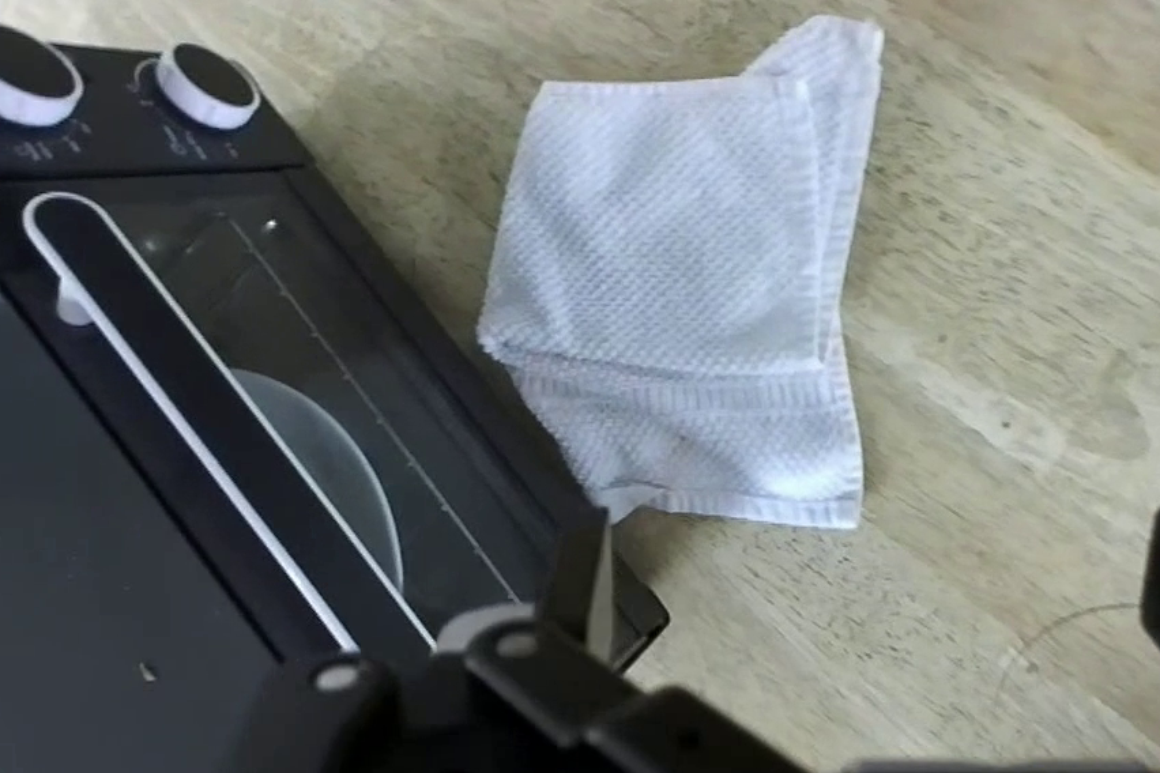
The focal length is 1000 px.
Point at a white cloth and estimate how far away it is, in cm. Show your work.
Pixel: (674, 245)
Endpoints: (665, 510), (684, 82)
Apparent size = √((684 - 665)² + (510 - 82)²) = 428 px
Real size ≈ 19.8 cm
Depth = focal length × real size / apparent size = 1000 × 19.8 / 428 = 46.3 cm
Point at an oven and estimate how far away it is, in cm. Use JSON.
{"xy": [21, 532], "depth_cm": 34.2}
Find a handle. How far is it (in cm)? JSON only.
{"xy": [225, 423], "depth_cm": 31.0}
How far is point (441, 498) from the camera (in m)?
0.424
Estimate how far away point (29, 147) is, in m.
0.365
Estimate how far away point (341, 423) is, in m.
0.413
